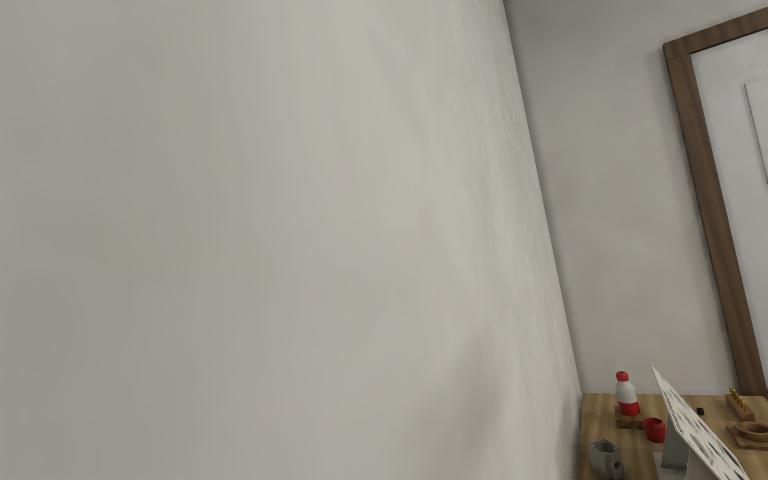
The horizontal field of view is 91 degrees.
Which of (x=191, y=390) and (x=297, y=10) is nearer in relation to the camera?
(x=191, y=390)

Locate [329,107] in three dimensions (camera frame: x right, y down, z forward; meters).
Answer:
(-0.049, -0.118, 0.335)

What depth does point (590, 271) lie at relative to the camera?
164.5 centimetres

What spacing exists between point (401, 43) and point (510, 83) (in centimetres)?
112.2

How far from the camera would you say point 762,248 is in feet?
4.460

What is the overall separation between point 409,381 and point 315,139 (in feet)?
0.802

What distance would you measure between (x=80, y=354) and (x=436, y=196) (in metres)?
0.441

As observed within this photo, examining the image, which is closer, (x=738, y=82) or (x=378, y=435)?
(x=378, y=435)

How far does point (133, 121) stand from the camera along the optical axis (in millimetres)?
183

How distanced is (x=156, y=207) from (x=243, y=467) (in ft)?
0.470

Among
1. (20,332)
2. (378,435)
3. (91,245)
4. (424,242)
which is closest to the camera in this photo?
(20,332)

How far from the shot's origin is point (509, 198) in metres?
1.014

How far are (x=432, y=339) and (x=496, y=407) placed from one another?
250mm

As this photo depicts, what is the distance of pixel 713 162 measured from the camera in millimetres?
1409

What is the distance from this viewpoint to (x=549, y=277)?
1.443 meters

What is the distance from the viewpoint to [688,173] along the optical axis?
4.823 feet

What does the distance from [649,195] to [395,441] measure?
1651 millimetres

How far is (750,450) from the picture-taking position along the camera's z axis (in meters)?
1.065

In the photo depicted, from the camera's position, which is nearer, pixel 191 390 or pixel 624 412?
pixel 191 390

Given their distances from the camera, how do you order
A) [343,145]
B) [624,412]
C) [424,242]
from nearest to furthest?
[343,145]
[424,242]
[624,412]

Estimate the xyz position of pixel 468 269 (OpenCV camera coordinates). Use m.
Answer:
(0.134, 0.047, 0.596)

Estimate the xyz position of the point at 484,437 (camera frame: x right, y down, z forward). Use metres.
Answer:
(0.140, 0.275, 0.523)

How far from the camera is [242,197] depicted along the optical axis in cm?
23.3
